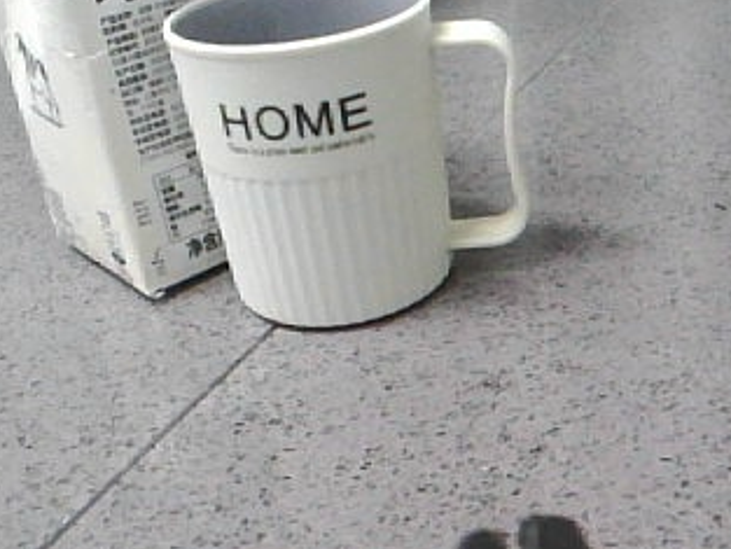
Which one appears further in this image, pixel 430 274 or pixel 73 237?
pixel 73 237

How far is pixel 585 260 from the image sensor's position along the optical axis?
0.39m

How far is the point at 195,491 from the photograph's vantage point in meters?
0.31

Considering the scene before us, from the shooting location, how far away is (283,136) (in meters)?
0.34

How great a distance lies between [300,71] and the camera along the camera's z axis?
33.0 centimetres

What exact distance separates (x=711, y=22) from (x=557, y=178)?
0.676 ft

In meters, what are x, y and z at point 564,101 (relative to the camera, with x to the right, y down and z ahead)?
(0.092, -0.080, 0.528)

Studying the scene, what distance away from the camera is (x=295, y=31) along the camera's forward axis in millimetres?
388

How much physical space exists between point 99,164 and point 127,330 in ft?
0.18

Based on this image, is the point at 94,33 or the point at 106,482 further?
the point at 94,33

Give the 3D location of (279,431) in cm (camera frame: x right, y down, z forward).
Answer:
(-2.4, 4.5, 33.3)

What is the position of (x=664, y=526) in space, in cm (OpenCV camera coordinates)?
(7.2, 6.1, 27.2)

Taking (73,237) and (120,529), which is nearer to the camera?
(120,529)

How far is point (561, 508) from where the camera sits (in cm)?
28.4

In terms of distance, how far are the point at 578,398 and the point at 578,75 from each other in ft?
0.89

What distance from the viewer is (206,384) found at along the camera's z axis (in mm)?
360

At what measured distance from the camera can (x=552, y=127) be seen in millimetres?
504

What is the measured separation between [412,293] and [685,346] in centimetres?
9.2

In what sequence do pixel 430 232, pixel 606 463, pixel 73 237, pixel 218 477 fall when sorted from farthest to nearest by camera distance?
pixel 73 237 > pixel 430 232 > pixel 218 477 > pixel 606 463

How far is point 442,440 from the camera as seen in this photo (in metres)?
0.32

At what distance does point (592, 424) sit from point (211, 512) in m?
0.10

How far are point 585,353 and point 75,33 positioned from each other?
18.2 centimetres

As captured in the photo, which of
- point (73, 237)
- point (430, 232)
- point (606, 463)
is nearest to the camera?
point (606, 463)
